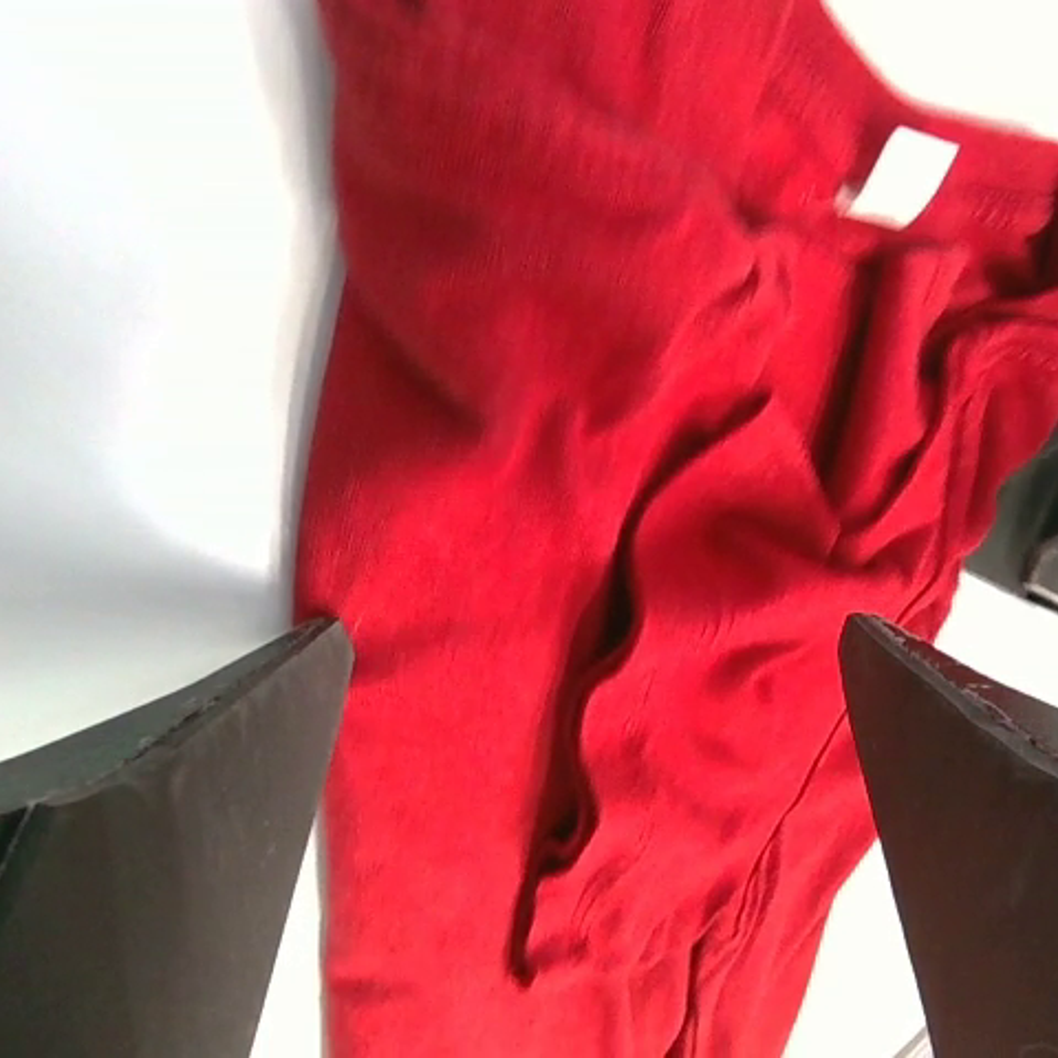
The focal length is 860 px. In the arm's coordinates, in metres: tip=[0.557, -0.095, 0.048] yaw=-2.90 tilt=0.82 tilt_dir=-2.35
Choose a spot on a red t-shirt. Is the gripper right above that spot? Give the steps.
Red t-shirt: at (558, 342)
Going straight down, the gripper lands at: (494, 570)
Error right in the image ~ 0.007 m
Error up in the image ~ 0.046 m
Image right, in the arm's axes = (cos(yaw), sin(yaw)) = (cos(-2.90), sin(-2.90)) = (-0.971, -0.239)
Image up, in the arm's axes = (-sin(yaw), cos(yaw)) = (0.239, -0.971)
Move = error right * image right + error up * image up = 0.007 * (-0.971, -0.239) + 0.046 * (0.239, -0.971) = (0.004, -0.046) m
Target = tip + move = (0.557, -0.095) + (0.004, -0.046) = (0.561, -0.141) m
Length of the move = sqrt(0.004**2 + (-0.046)**2) = 0.046 m
Lined up (within 0.02 m)? 0.046 >= 0.02, so no
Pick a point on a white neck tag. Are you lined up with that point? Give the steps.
White neck tag: at (915, 159)
Going straight down, the gripper lands at: (494, 570)
Error right in the image ~ 0.128 m
Error up in the image ~ 0.065 m
Image right, in the arm's axes = (cos(yaw), sin(yaw)) = (cos(-2.90), sin(-2.90)) = (-0.971, -0.239)
Image up, in the arm's axes = (-sin(yaw), cos(yaw)) = (0.239, -0.971)
Move = error right * image right + error up * image up = 0.128 * (-0.971, -0.239) + 0.065 * (0.239, -0.971) = (-0.109, -0.094) m
Target = tip + move = (0.557, -0.095) + (-0.109, -0.094) = (0.448, -0.189) m
Length of the move = sqrt((-0.109)**2 + (-0.094)**2) = 0.144 m
Lined up (within 0.02 m)? 0.144 >= 0.02, so no
